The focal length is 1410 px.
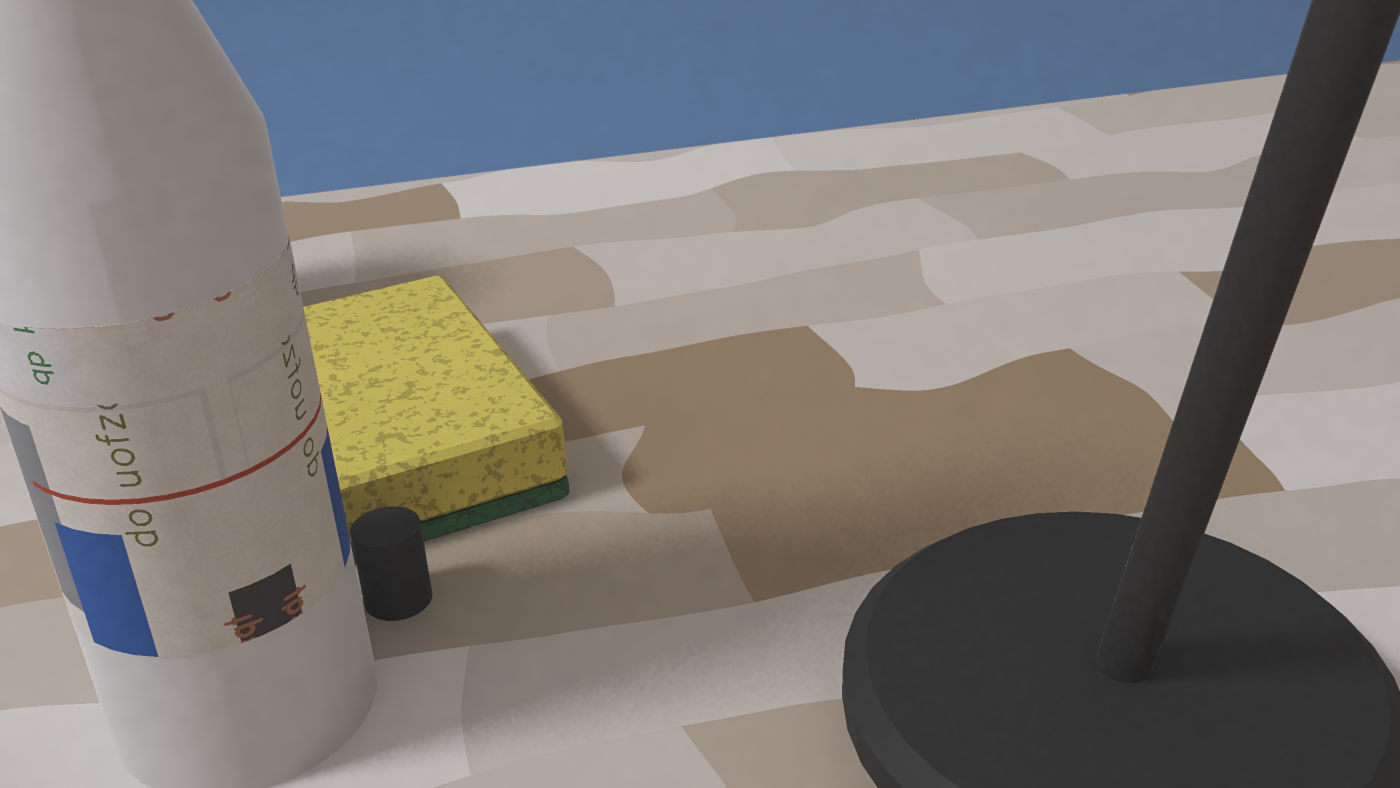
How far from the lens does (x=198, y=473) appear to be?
0.267 meters

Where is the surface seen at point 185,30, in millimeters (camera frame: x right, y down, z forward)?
(-90, -64, 247)

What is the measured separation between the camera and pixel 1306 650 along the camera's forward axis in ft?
1.005

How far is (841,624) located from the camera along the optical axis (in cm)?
34.7

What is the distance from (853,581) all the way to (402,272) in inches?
9.72

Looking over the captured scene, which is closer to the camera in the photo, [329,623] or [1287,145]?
[1287,145]

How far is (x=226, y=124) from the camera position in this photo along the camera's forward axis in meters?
0.251

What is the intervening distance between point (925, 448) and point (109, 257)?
24.4 cm

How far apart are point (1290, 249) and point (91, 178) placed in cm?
19.7

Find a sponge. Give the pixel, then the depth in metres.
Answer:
[431,410], 0.392 metres

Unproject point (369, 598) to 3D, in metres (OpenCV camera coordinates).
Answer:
(-0.083, 0.051, 0.353)

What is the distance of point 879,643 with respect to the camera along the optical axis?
31.3 centimetres

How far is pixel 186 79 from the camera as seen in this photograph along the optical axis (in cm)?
24.4

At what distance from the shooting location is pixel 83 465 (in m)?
0.262

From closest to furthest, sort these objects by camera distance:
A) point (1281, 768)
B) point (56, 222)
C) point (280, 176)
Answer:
point (56, 222), point (1281, 768), point (280, 176)

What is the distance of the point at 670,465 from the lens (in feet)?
1.349

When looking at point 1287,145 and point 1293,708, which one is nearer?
point 1287,145

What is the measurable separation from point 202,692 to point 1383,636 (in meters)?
0.270
